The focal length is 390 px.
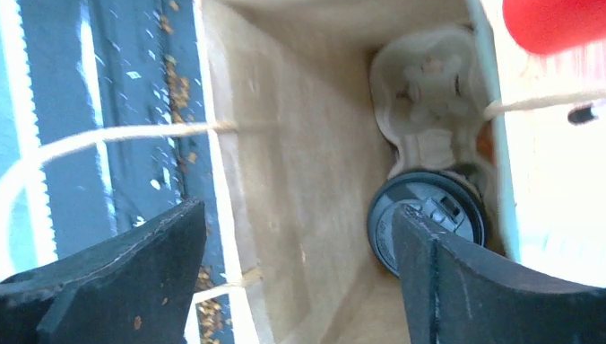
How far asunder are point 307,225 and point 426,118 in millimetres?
225

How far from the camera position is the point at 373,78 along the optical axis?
37.1 centimetres

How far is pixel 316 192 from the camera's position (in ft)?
0.865

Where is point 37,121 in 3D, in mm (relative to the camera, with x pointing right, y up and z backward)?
(-241, 46, -351)

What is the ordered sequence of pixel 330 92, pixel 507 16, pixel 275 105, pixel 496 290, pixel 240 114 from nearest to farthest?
1. pixel 496 290
2. pixel 240 114
3. pixel 275 105
4. pixel 330 92
5. pixel 507 16

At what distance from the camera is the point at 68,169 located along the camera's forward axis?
1.177 feet

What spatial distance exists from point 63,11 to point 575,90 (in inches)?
21.88

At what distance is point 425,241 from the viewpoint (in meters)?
0.104

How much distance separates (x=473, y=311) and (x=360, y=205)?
0.257m

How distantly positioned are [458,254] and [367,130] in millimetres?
283

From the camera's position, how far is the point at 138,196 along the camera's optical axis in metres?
0.373

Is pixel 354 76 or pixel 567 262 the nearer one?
pixel 354 76

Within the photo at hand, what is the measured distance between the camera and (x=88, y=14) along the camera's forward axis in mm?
352

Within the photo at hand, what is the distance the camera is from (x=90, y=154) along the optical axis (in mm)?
361

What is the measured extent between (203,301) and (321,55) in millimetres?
280

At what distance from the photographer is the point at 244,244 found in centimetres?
19.0

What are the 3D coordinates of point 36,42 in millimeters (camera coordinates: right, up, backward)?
(-239, 116, -346)

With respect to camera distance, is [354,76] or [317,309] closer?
[317,309]

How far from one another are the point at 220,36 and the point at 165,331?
132 mm

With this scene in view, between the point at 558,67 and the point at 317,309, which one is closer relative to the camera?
the point at 317,309

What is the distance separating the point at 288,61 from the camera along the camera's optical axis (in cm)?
23.8

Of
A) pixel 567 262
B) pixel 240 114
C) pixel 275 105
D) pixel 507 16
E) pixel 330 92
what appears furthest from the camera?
pixel 567 262

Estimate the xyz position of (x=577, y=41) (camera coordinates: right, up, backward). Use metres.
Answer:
(0.282, 0.133, -0.380)
